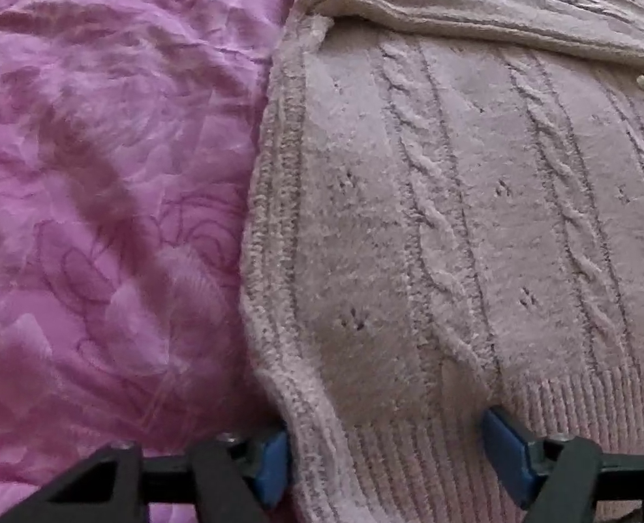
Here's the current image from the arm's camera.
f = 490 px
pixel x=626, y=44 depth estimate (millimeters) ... 258
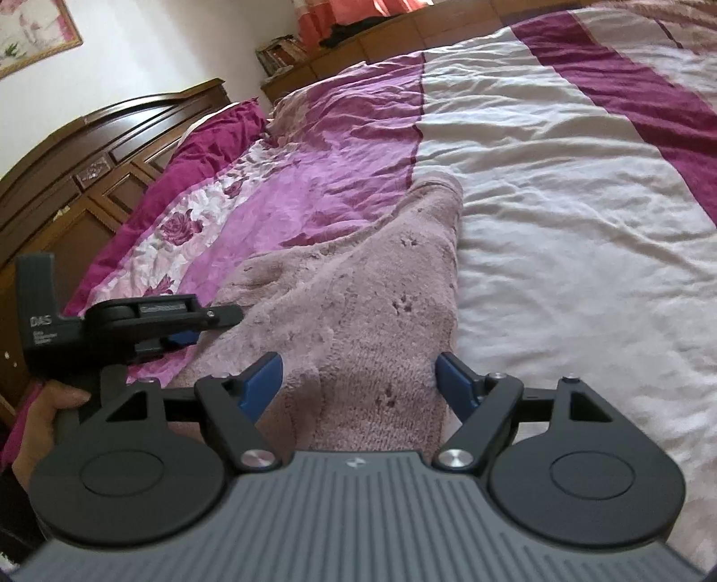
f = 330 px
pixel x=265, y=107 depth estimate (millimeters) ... 2149
